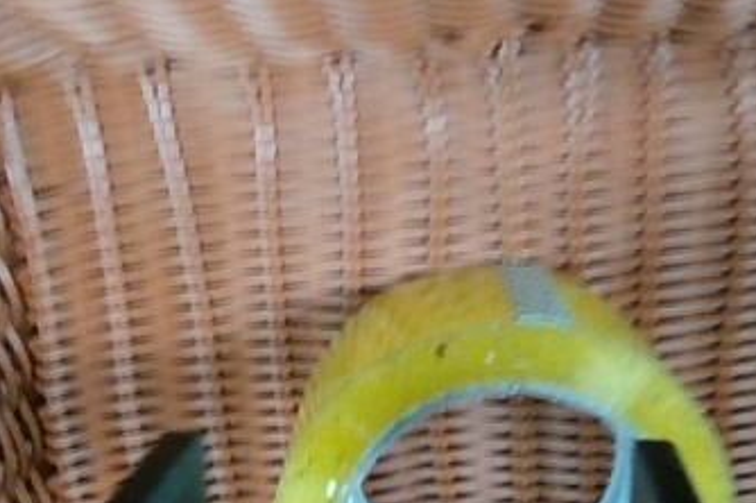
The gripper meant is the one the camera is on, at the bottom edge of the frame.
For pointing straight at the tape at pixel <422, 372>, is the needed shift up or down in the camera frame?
up

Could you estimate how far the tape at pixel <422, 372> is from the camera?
about 20.2 centimeters

